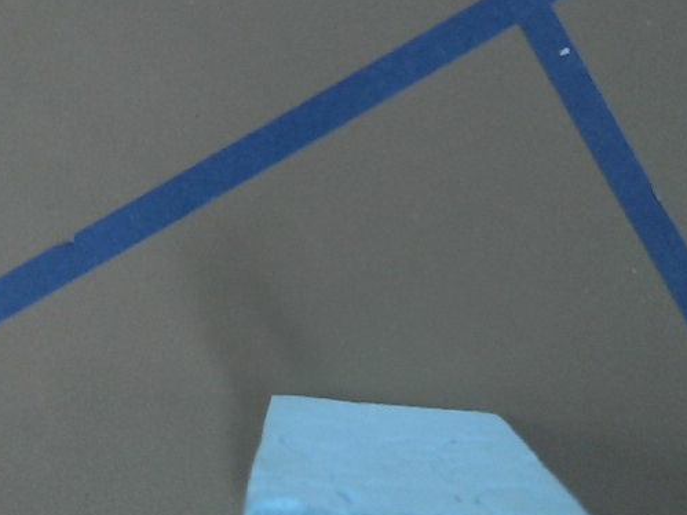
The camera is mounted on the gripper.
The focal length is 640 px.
<question>Is pixel (178, 212) more remote from the camera than pixel (291, 445)? Reply YES or NO.</question>
<answer>YES</answer>
<question>Range to pixel (98, 317)?</question>
<answer>about 16.1cm</answer>
<question>Range to pixel (300, 249)?</question>
<answer>about 16.2cm</answer>
